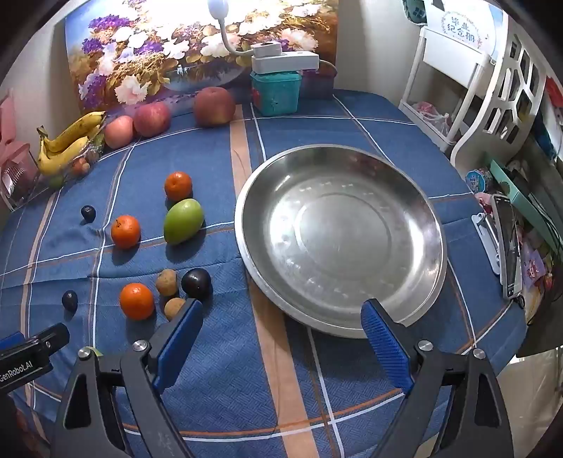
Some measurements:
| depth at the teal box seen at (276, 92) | 312mm |
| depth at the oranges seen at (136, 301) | 160mm |
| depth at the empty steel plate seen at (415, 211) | 234mm |
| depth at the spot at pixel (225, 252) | 216mm |
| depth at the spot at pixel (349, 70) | 412mm |
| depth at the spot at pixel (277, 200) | 248mm |
